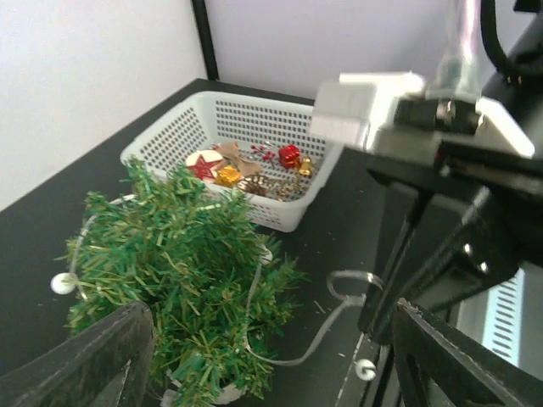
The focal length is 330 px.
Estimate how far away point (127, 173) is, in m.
0.700
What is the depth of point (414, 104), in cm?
11.0
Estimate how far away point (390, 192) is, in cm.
17.2
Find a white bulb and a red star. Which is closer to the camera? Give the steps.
White bulb: pixel (61, 287), depth ≈ 24.3 cm
Red star: pixel (202, 167), depth ≈ 64.6 cm
Compare the depths: 24.3 < 64.6
Closer: white bulb
